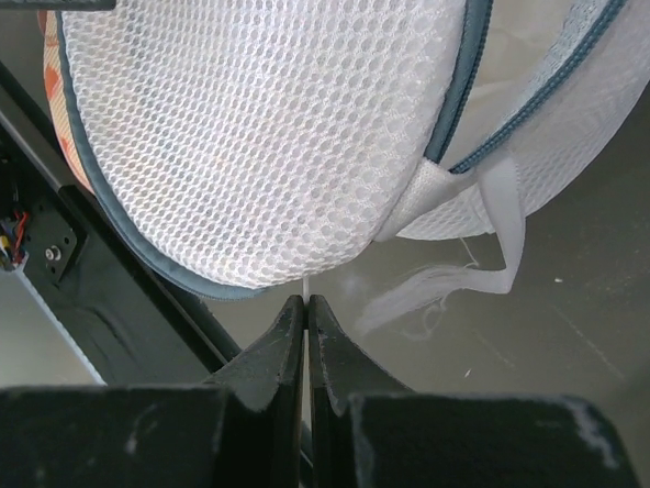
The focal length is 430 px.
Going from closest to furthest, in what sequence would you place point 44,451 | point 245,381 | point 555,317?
point 44,451
point 245,381
point 555,317

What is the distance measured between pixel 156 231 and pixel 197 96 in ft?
0.151

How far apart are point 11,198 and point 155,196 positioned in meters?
0.318

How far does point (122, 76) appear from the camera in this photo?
0.154 meters

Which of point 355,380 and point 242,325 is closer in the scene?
point 355,380

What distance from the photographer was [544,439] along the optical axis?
0.031 metres

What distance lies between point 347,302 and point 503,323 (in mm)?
90

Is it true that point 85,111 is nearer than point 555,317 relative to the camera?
Yes

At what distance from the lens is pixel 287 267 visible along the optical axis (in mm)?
125

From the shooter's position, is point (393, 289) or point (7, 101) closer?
point (393, 289)

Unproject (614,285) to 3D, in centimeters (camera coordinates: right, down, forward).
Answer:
(13.6, 1.9, 20.1)

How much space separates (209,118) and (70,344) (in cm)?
37.4

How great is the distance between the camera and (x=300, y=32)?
0.116 metres

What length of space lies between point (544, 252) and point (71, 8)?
21.2cm

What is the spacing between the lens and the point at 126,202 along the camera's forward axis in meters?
0.148

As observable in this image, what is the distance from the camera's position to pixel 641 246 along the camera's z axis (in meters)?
0.193

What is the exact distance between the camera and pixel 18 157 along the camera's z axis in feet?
1.228

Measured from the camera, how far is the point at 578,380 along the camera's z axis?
21.8cm

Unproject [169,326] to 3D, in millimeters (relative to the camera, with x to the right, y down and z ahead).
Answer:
(-125, 67, 343)

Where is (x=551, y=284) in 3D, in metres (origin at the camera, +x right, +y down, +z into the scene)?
(0.112, 0.020, 0.214)

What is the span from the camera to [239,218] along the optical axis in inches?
5.20

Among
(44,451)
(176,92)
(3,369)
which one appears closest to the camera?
(44,451)

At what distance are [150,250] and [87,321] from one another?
298mm
